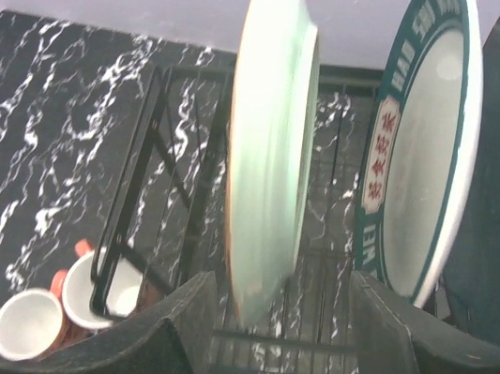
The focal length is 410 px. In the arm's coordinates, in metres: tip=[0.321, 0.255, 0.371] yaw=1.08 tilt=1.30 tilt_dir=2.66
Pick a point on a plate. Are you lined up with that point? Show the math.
Plate: pixel (417, 164)
Spot straight below the gripper: (288, 369)
Offset right in the image ≈ 0.088 m
Offset up in the image ≈ 0.092 m
Image right, in the arm's axes = (cos(yaw), sin(yaw)) = (cos(1.08), sin(1.08)) = (0.471, 0.882)
Image up, in the arm's axes = (-sin(yaw), cos(yaw)) = (-0.882, 0.471)
Move = offset right × image right + offset up × image up = 0.088 × (0.471, 0.882) + 0.092 × (-0.882, 0.471) = (-0.040, 0.121) m
Goal = tip + move = (0.321, 0.255) + (-0.040, 0.121) = (0.281, 0.376) m
Length of the move = √((-0.040)² + 0.121²) = 0.127 m
Lined up (within 0.02 m)? 0.127 ≥ 0.02, so no
